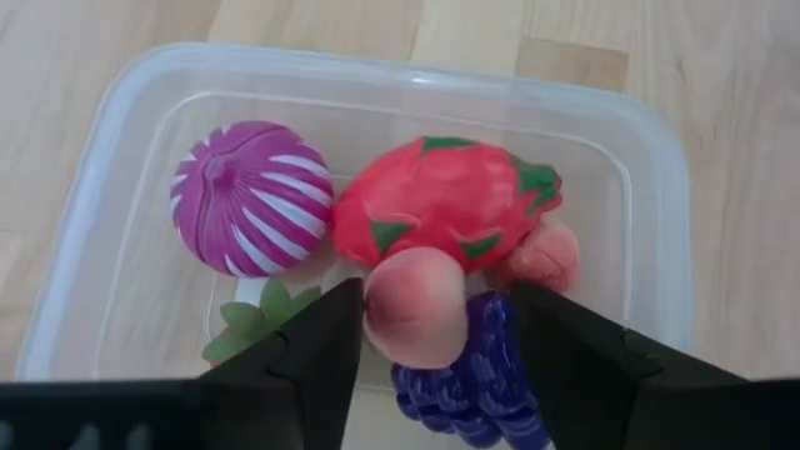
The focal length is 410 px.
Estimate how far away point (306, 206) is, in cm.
13.0
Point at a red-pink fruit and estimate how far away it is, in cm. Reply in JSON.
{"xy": [444, 206], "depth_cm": 11.8}
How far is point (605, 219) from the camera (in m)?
0.17
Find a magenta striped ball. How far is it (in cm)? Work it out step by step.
Position in the image: (250, 196)
Opposite edges: (184, 240), (321, 157)
Span in the image = √((321 − 184)² + (240 − 157)²) = 160 px
Physical span ≈ 5.2 cm
Depth = focal length × physical span ÷ span in the image = 410 × 5.2 ÷ 160 = 13.3 cm
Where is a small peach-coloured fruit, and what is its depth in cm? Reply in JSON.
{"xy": [416, 304], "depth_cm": 10.5}
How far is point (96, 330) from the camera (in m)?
0.16
